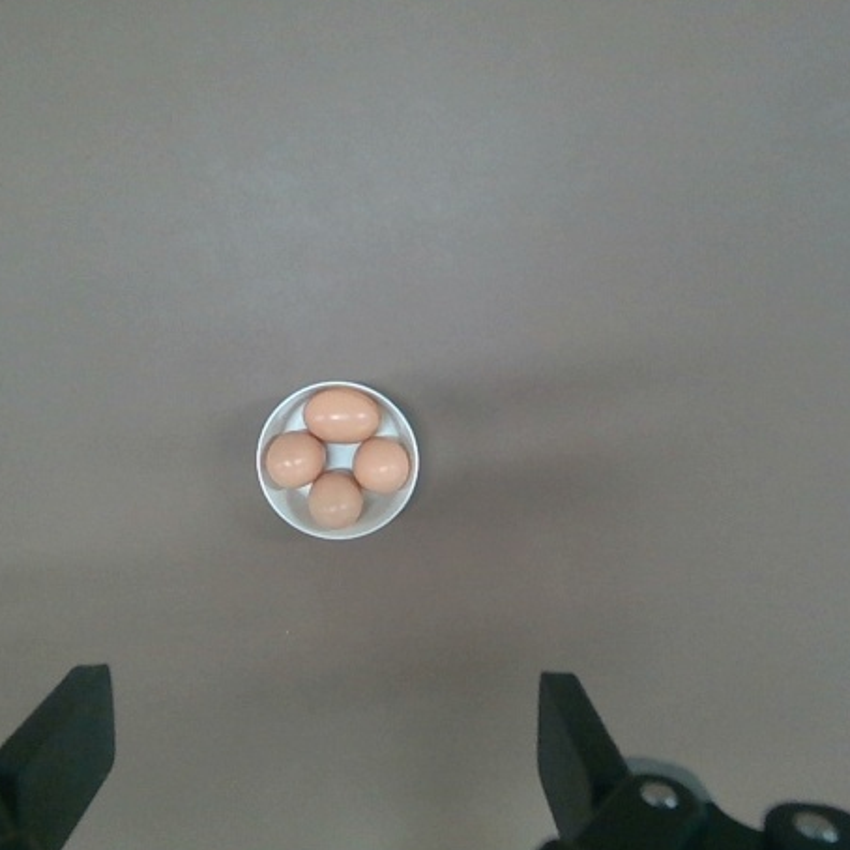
What depth would a depth sensor at the camera report for the white bowl at column 291, row 504? A rough figure will do. Reply in plain English. Approximately 22 in.
Should you shift left or right to be lined up with the white bowl at column 291, row 504? Reply in plain English. It's left for the white bowl at column 291, row 504.
Determine the axial distance between the fingertips and the brown egg at column 336, row 500. A rough figure will do. Reply in plain English. It's 14 in.
